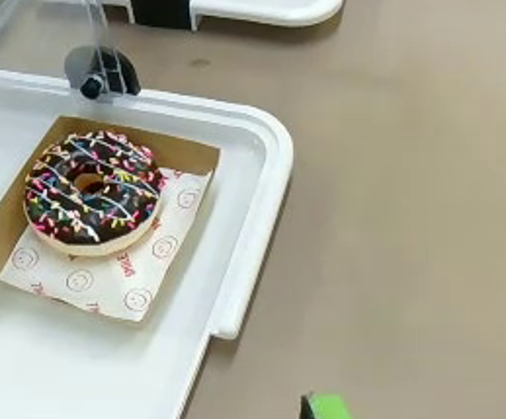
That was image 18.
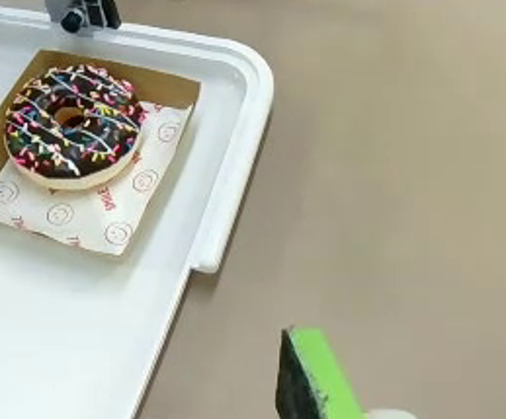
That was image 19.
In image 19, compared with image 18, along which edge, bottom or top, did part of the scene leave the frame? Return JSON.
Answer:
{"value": "top"}
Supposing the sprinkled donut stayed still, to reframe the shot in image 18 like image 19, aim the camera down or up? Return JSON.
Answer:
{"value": "down"}
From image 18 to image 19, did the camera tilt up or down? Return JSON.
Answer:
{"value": "down"}
